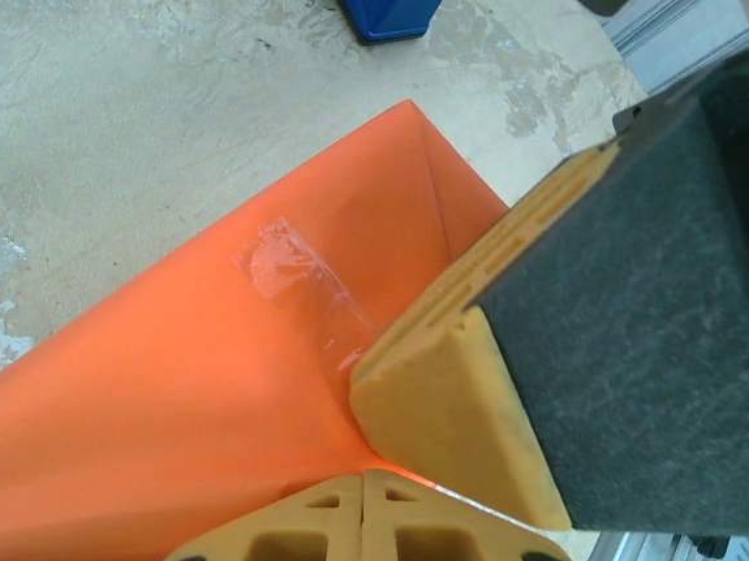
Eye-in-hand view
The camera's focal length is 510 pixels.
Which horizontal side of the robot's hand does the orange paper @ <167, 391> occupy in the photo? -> Left
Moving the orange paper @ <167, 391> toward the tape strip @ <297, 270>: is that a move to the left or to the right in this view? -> Right
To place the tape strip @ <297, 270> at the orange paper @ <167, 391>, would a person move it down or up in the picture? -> Down
